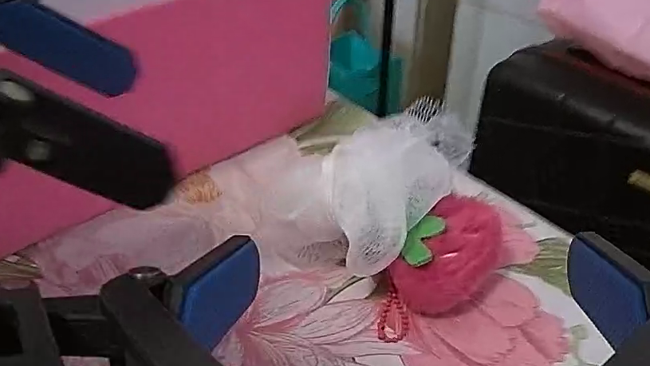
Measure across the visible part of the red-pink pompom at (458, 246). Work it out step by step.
Real size ≈ 6.1 cm
Endpoints: (411, 310), (490, 205)
Apparent size = sqrt((490 - 411)^2 + (310 - 205)^2) = 131 px
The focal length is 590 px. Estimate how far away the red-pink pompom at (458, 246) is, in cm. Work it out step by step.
Depth = focal length * real size / apparent size = 590 * 6.1 / 131 = 27.5 cm
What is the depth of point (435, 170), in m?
0.26
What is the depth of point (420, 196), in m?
0.26
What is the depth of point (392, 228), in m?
0.25
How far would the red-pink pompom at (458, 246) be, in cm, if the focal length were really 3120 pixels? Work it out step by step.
Depth = focal length * real size / apparent size = 3120 * 6.1 / 131 = 145.3 cm
